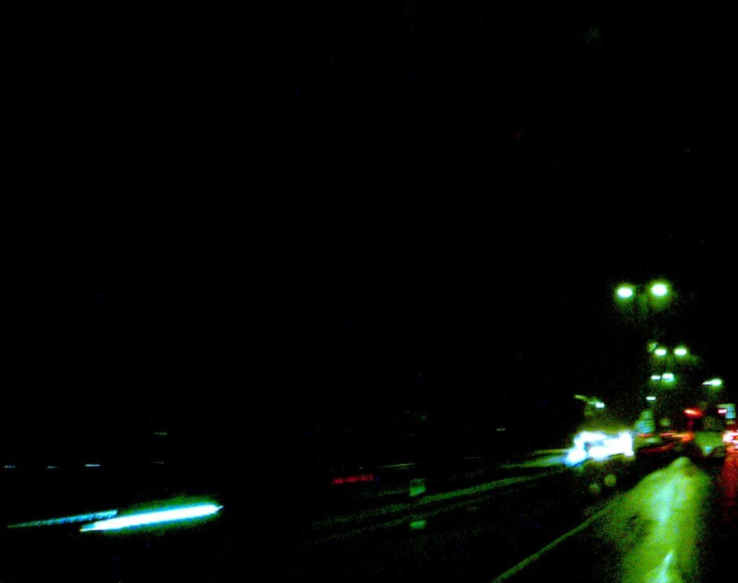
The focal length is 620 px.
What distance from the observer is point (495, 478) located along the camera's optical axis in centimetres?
1091

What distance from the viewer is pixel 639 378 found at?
34.2m

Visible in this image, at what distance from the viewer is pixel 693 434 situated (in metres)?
30.6

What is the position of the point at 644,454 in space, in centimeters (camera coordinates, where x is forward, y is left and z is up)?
(3054, -1435, -826)

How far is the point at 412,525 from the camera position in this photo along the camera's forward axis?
8.86 metres

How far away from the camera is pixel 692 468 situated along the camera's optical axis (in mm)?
30247

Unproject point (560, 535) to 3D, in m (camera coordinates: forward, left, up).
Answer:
(8.53, -2.68, -3.49)

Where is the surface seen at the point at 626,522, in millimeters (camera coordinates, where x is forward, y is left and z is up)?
(9500, -4185, -3754)

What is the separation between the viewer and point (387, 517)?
7.89 metres

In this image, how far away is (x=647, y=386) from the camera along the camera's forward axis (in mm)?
33880

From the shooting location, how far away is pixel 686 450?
3065 cm

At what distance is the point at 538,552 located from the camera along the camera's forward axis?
7.30 m

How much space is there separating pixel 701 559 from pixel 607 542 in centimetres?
157
